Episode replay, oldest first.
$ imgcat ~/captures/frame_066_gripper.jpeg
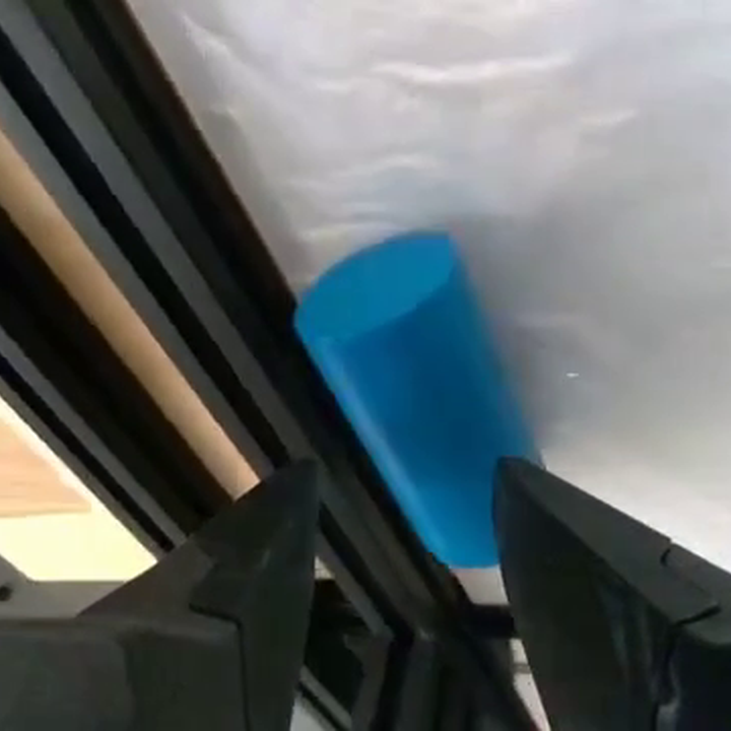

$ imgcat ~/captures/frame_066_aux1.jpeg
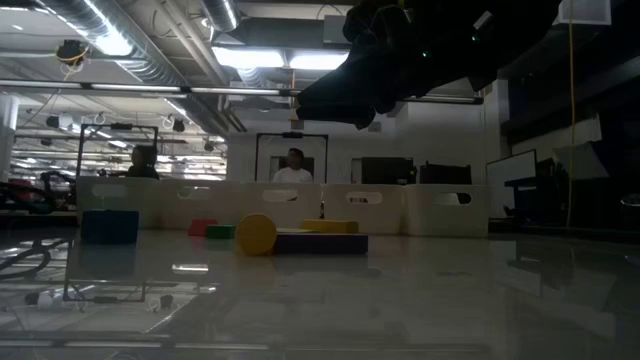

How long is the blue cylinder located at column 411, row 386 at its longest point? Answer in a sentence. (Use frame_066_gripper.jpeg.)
The estimated length of the blue cylinder located at column 411, row 386 is 0.062 m.

